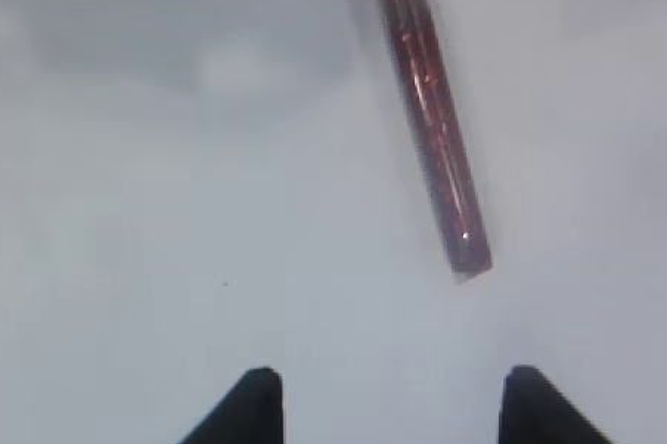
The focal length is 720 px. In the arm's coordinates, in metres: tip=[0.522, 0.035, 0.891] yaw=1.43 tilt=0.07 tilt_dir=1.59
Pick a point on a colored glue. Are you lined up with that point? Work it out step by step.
Colored glue: at (424, 103)
Where the gripper would land: (361, 190)
Error right in the picture ≈ 0.019 m
Error up in the picture ≈ 0.030 m
Picture right, in the arm's axes = (cos(yaw), sin(yaw)) = (cos(1.43), sin(1.43)) = (0.140, 0.990)
Picture up, in the arm's axes = (-sin(yaw), cos(yaw)) = (-0.990, 0.140)
Move = error right * picture right + error up * picture up = 0.019 * (0.140, 0.990) + 0.030 * (-0.990, 0.140) = (-0.027, 0.023) m
Target = tip + move = (0.522, 0.035) + (-0.027, 0.023) = (0.495, 0.058) m
Length of the move = sqrt((-0.027)^2 + 0.023^2) = 0.035 m
Lined up (within 0.02 m)? 0.035 >= 0.02, so no
